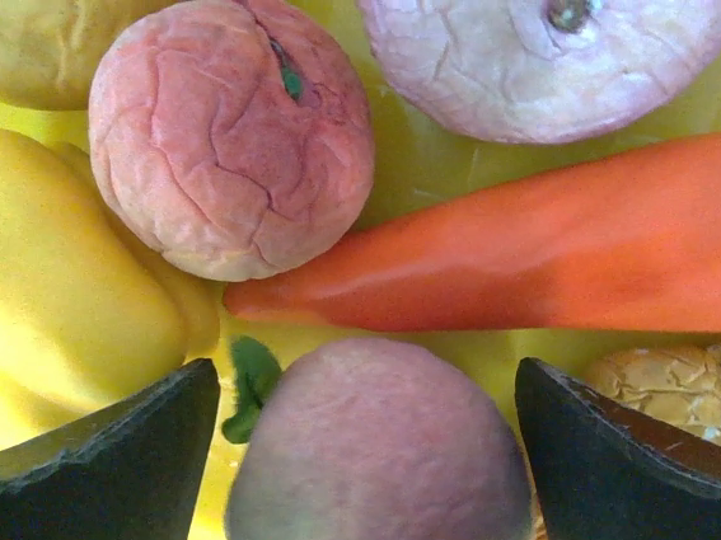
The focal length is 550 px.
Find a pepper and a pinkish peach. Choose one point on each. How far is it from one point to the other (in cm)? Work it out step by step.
Pepper: pixel (17, 310), depth ≈ 11.9 cm
Pinkish peach: pixel (234, 145), depth ≈ 10.3 cm
Difference in the image plane ≈ 6.0 cm
Depth difference = 11.9 - 10.3 = 1.6 cm
Total distance = √(difference in the image plane² + depth difference²) = √(6.0² + 1.6²) = 6.2 cm
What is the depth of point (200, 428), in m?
0.14
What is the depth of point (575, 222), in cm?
11.4
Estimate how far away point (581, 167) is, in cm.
11.9
